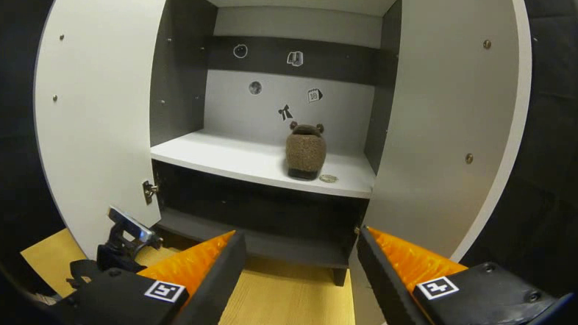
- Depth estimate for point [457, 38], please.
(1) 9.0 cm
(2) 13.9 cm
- 2
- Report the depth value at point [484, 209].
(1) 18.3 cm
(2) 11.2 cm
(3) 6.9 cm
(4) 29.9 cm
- 2
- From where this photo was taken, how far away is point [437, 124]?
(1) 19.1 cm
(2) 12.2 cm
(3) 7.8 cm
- 1
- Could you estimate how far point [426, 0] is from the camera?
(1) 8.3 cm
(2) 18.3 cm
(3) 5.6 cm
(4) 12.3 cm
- 2
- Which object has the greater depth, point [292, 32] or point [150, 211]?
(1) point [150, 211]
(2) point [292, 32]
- 2
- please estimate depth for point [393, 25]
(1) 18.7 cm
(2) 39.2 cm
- 2
